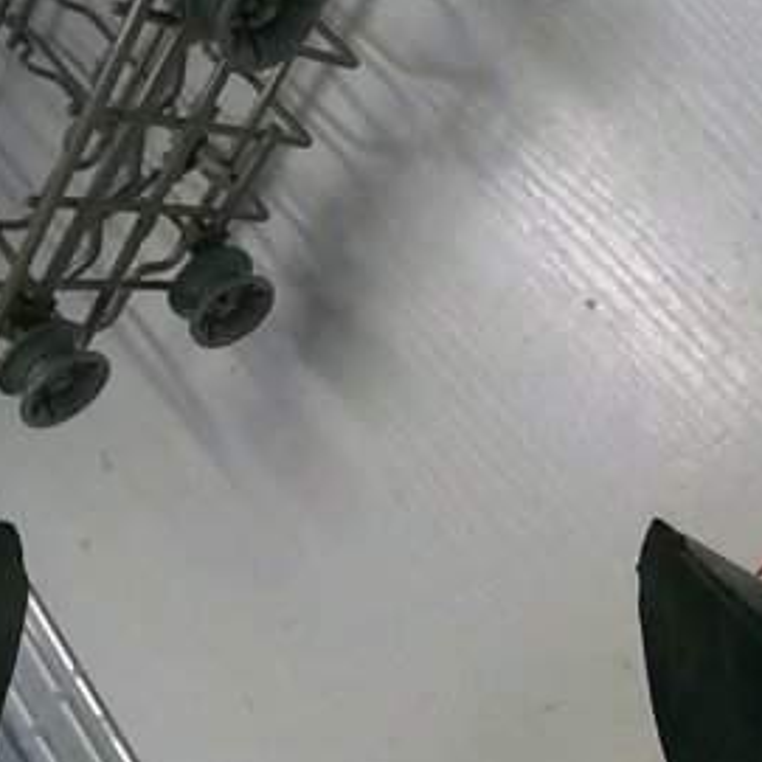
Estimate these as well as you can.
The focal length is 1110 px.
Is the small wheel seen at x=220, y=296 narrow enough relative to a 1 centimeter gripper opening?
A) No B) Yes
A) No
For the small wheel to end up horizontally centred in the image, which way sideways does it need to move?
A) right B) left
A) right
